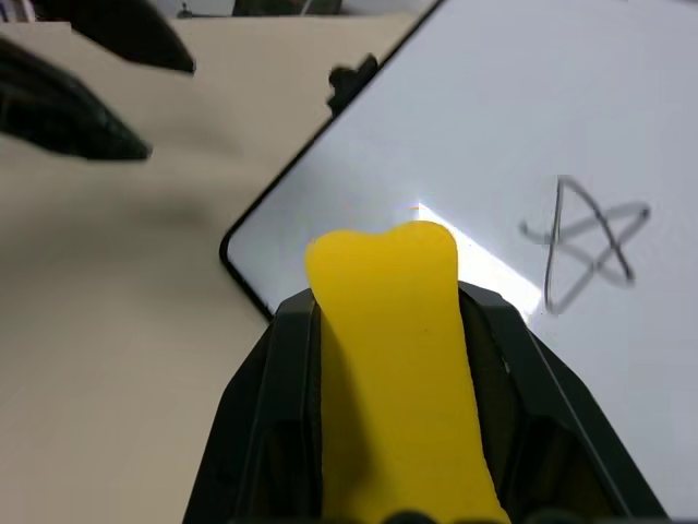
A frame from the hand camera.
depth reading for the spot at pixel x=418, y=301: 9 cm
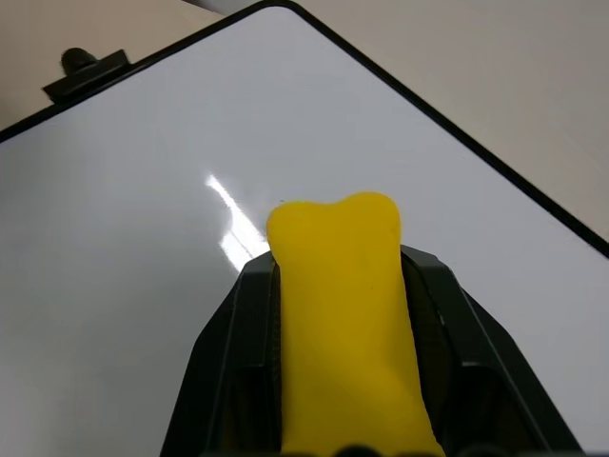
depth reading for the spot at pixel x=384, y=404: 7 cm
